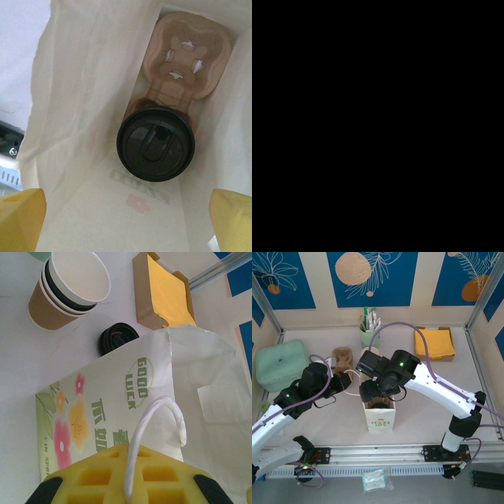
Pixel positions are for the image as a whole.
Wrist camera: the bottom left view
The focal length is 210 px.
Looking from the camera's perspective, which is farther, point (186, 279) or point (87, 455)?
point (186, 279)

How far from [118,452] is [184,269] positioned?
0.866 m

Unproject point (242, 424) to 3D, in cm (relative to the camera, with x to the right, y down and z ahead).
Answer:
(11.7, 4.6, 20.5)

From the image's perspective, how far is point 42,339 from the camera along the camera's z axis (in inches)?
13.80

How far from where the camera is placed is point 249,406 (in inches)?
7.97

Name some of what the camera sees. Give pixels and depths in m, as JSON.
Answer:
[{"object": "printed bag", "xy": [114, 394], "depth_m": 0.165}, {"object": "loose black lid", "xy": [116, 336], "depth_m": 0.427}]

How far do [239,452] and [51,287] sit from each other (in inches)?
11.37

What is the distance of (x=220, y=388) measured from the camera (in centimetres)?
22.1

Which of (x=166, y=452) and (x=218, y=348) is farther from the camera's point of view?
(x=218, y=348)

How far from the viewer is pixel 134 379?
0.149 m

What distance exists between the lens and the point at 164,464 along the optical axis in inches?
2.81

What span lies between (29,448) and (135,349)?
24.3 cm

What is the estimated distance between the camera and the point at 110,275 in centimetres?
50.9

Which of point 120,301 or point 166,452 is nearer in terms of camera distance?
point 166,452

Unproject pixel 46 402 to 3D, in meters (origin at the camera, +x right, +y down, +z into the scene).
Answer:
(-0.110, 0.034, 0.287)

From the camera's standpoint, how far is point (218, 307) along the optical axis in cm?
79.1

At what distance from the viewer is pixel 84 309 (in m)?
0.289

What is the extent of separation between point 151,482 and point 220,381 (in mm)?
187
